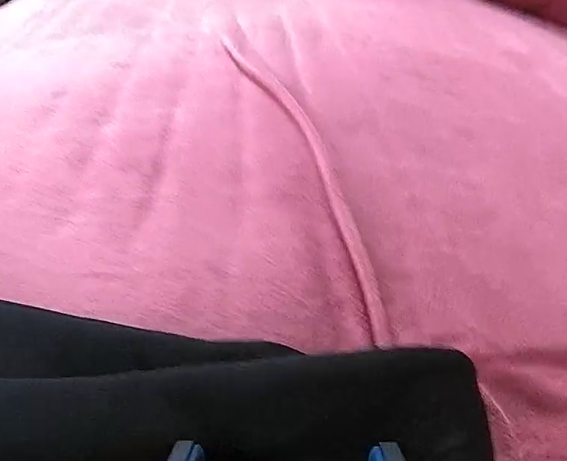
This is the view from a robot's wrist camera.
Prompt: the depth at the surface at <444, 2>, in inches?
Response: Depth: 29.8 in.

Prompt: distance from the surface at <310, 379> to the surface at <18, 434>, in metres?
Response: Somewhere around 0.091 m.

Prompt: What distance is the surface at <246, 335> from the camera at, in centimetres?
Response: 20.2 cm or so.

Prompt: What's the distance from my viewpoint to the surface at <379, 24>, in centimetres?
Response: That's 56.5 cm.

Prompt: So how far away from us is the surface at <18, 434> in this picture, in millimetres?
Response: Depth: 111 mm.

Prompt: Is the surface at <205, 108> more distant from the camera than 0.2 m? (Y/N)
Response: Y

